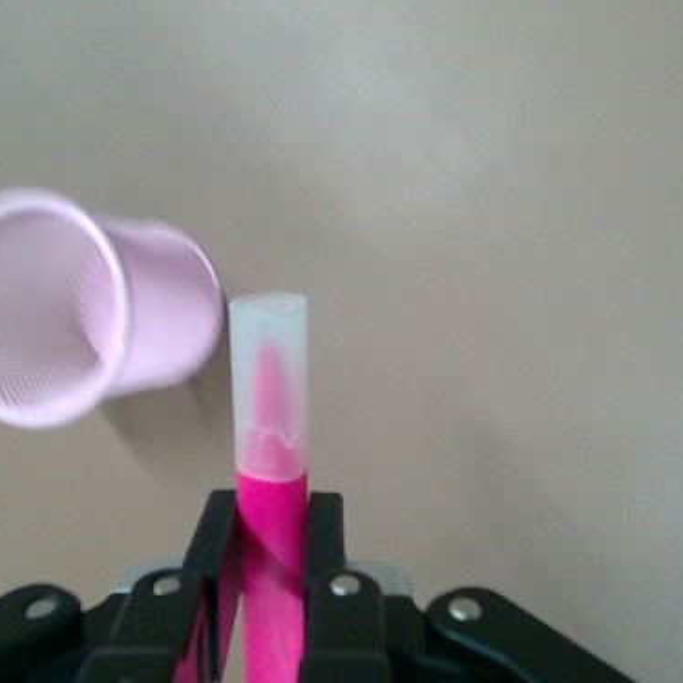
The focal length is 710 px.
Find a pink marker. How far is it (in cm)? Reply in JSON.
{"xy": [267, 324], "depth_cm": 13.7}
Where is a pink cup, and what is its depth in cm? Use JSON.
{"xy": [68, 307], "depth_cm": 36.5}
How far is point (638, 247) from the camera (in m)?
0.306
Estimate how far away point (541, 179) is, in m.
0.317
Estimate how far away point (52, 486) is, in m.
0.389
